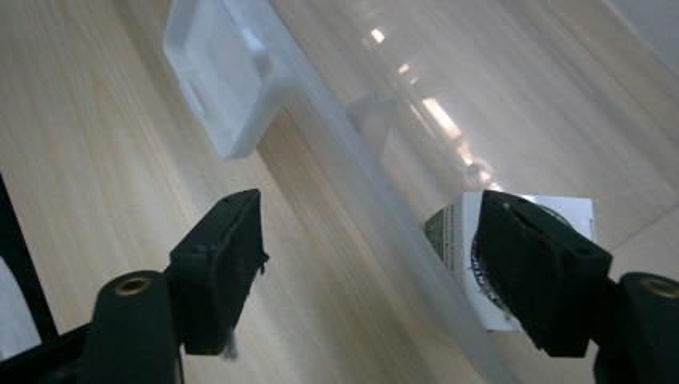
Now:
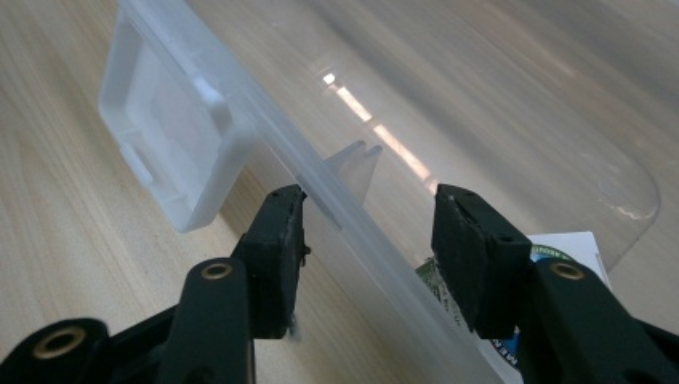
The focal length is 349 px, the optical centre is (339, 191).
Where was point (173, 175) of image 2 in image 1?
[220, 113]
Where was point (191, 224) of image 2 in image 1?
[232, 154]
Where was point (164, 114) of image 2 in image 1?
[214, 58]
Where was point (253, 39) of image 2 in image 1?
out of view
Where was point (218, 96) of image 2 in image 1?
[260, 45]
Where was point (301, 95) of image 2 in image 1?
[341, 47]
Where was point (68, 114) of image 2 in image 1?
[131, 54]
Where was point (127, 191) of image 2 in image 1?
[180, 127]
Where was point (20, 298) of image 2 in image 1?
[95, 209]
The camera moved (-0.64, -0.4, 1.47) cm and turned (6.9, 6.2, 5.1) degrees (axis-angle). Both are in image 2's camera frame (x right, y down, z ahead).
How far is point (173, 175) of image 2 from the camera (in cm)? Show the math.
Match in image 1: (220, 113)
Lens distortion: small
Without the rotation = (220, 113) rotated by (-6.9, -6.2, -5.1) degrees = (174, 166)
Shift in y = 166 - 175 = -9 px, too small to triangulate
Depth ~ 12.2 cm
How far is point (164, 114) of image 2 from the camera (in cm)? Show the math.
Match in image 1: (214, 58)
Lens distortion: small
Without the rotation = (214, 58) rotated by (-6.9, -6.2, -5.1) degrees = (165, 112)
Shift in y = 112 - 114 = -2 px, too small to triangulate
Depth ~ 12.1 cm
